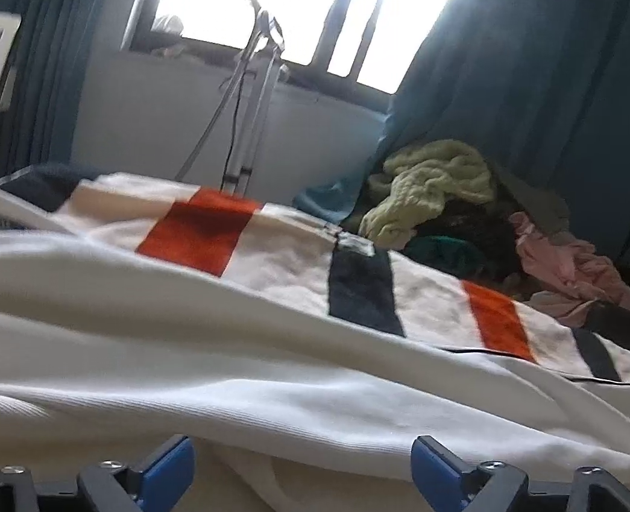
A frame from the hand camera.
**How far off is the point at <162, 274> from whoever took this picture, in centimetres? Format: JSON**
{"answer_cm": 26.1}

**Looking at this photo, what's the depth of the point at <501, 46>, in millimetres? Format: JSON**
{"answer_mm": 1486}

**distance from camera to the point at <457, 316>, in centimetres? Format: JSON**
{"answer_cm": 54.8}

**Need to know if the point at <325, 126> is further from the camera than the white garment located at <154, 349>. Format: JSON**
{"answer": true}

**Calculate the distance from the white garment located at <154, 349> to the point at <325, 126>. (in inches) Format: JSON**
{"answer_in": 60.4}

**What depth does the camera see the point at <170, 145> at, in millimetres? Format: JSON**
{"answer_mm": 1667}

